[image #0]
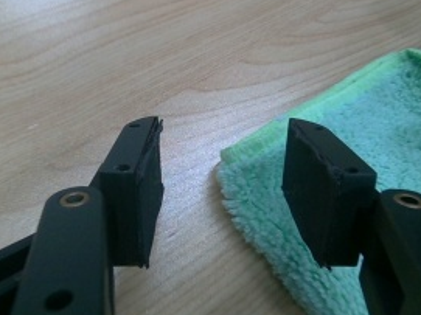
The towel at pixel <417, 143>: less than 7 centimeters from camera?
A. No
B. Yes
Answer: A
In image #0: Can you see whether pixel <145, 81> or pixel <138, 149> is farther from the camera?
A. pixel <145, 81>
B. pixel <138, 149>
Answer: A
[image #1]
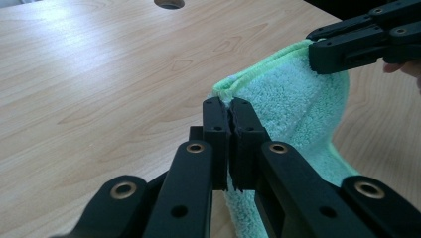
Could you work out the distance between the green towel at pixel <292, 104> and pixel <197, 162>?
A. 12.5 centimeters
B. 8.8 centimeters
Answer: B
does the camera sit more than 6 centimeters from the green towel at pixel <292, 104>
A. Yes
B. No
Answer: A
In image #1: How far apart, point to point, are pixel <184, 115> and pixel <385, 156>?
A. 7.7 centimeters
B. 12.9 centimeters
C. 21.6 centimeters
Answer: C
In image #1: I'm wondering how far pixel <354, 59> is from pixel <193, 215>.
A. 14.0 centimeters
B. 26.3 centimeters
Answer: A
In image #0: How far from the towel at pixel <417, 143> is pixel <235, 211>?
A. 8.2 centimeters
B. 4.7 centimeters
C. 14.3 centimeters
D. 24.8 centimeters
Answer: A
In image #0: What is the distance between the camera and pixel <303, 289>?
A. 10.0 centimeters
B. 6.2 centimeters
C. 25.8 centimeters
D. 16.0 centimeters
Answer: A
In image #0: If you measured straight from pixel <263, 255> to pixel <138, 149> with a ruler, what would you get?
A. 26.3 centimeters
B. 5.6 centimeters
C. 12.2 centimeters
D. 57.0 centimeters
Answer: B
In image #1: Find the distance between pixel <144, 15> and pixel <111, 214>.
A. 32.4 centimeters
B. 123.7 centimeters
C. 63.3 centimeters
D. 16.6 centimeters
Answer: A
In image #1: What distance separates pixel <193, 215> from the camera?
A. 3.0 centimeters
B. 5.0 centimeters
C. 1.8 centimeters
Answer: B
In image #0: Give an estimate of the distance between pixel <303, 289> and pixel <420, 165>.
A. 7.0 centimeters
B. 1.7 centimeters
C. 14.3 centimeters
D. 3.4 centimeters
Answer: A
